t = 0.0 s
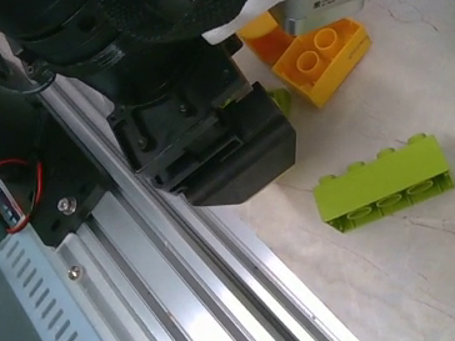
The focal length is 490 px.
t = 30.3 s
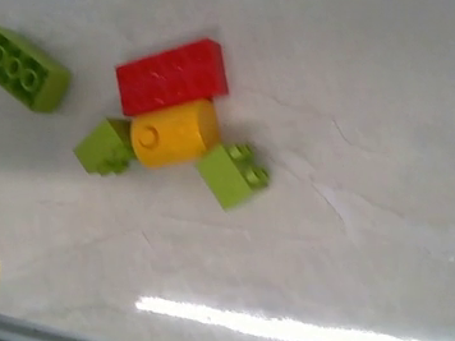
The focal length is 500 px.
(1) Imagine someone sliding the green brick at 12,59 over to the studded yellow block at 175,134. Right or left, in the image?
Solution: right
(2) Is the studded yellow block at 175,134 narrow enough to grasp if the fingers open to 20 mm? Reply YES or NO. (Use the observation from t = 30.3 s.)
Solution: NO
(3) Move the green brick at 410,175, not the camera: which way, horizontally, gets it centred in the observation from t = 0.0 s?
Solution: left
